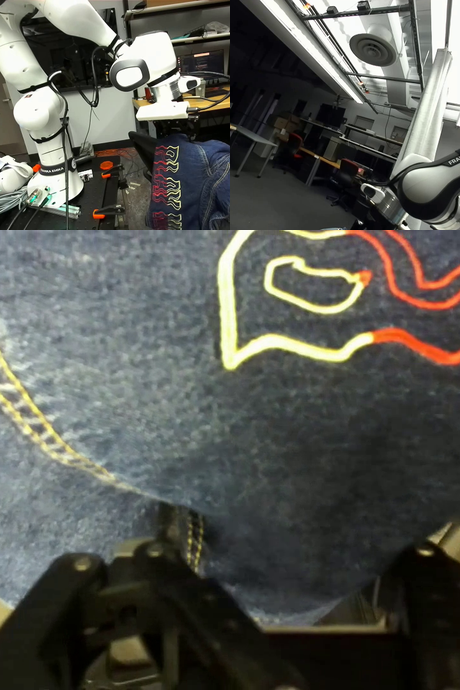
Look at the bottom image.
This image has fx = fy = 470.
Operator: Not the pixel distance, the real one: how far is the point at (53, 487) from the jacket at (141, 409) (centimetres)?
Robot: 3.6 centimeters
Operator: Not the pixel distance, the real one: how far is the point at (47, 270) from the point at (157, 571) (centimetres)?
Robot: 8.3 centimeters
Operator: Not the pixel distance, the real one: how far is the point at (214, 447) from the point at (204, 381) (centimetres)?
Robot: 1.6 centimeters
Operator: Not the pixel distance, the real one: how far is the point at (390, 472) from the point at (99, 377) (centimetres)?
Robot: 7.5 centimeters
